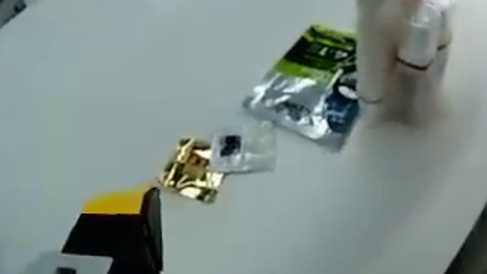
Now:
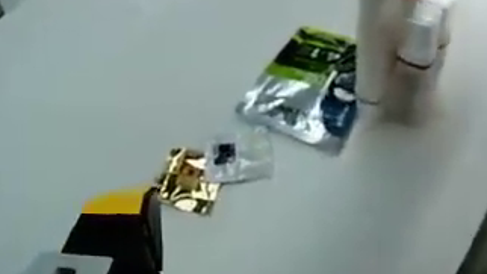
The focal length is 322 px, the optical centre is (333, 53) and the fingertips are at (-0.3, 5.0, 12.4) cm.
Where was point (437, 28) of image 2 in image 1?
[437, 29]
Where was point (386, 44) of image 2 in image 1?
[386, 45]
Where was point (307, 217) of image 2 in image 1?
[305, 209]
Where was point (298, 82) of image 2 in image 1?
[305, 79]
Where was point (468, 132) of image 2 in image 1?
[471, 132]
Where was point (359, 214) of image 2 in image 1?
[355, 208]
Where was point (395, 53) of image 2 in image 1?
[395, 54]
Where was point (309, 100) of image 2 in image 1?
[313, 97]
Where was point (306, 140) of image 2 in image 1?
[308, 135]
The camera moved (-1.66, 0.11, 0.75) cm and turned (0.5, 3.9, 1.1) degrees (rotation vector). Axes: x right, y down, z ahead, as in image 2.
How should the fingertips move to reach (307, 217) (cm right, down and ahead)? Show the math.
Match in image 1: (305, 209)
Lens distortion: noticeable, but triangulation still works here
Without the rotation = (305, 209) rotated by (-0.5, -3.9, -1.1) degrees = (286, 214)
Shift in x = 286 − 307 = -21 px
Pixels from centre = 286 − 333 = -47 px
Depth = (focal length × move right − pixels from centre × move ahead) ÷ shift = (322 × (-1.66) − (-47) × 0.75) ÷ (-21) = (-534.52 − (-35.25)) ÷ (-21) = -499.27 ÷ (-21) = 23.8 cm
Right of the camera ≈ -2.1 cm
Down from the camera ≈ 13.3 cm
From the fingertips = (right, down, depth) − fingertips = (-2.1, 13.3, 23.8) − (-0.3, 5.0, 12.4) = (-1.8, 8.3, 11.4) cm
Would closing now pinch that exact spot? no
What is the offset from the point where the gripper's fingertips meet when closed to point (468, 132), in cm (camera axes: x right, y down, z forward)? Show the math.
Match in image 1: (471, 132)
Lens distortion: noticeable, but triangulation still works here
Without the rotation = (471, 132) rotated by (-0.5, -3.9, -1.1) degrees = (447, 130)
Shift in x = 447 − 468 = -21 px
Pixels from centre = 447 − 333 = 114 px
Depth = (focal length × move right − pixels from centre × move ahead) ÷ shift = (322 × (-1.66) − 114 × 0.75) ÷ (-21) = (-534.52 − 85.5) ÷ (-21) = -620.02 ÷ (-21) = 29.5 cm
Right of the camera ≈ 13.5 cm
Down from the camera ≈ 7.9 cm
From the fingertips = (right, down, depth) − fingertips = (13.5, 7.9, 29.5) − (-0.3, 5.0, 12.4) = (13.8, 2.9, 17.1) cm
Would closing now pinch that exact spot? no
